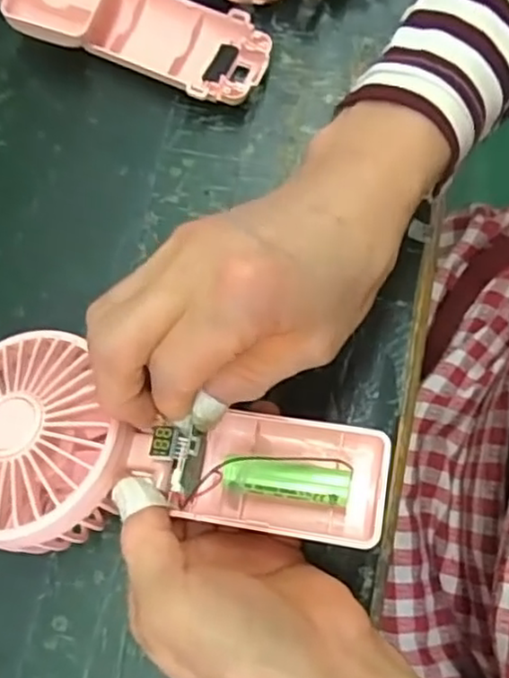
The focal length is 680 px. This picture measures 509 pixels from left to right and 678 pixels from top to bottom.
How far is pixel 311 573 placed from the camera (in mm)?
251

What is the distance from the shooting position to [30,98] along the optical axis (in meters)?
0.373

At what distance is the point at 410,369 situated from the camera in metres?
0.326

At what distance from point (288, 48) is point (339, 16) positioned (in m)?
0.035

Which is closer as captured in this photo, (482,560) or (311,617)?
(311,617)

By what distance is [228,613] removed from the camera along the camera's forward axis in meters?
0.208

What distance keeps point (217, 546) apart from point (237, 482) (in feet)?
0.097

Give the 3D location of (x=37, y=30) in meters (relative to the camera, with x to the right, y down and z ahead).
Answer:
(-0.109, -0.153, 0.356)

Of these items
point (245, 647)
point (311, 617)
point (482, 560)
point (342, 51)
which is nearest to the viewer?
point (245, 647)

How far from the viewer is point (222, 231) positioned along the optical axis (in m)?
0.225

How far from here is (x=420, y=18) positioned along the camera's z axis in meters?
0.269

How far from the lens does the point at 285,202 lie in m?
0.243

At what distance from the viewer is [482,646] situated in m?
0.343

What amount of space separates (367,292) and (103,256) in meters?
0.152

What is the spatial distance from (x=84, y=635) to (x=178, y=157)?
0.237m

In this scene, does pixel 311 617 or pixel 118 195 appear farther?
pixel 118 195

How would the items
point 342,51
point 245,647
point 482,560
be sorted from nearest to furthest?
point 245,647 → point 482,560 → point 342,51

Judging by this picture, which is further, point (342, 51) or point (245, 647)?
point (342, 51)

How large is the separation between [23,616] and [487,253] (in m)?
0.309

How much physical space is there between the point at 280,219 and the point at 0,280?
6.73 inches

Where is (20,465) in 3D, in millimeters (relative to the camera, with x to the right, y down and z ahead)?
(-90, 49, 256)

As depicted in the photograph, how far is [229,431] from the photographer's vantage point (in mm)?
272

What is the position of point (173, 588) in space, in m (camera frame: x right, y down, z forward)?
(-0.026, 0.082, 0.215)
